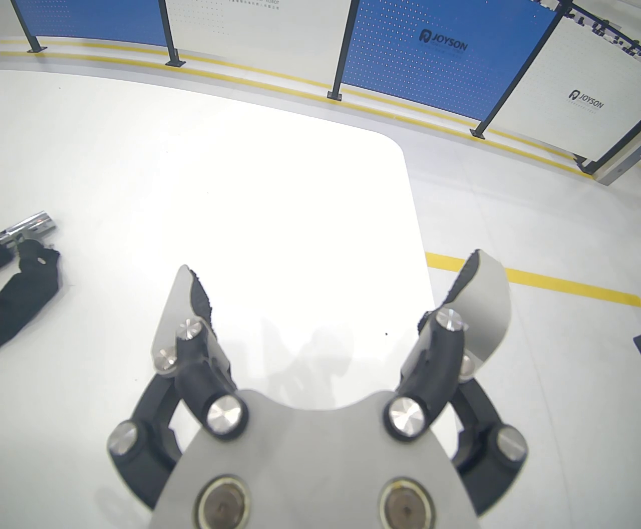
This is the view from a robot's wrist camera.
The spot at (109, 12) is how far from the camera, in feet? 5.8 ft.
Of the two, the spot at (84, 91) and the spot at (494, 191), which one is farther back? The spot at (494, 191).
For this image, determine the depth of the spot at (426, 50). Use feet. 6.0 ft.
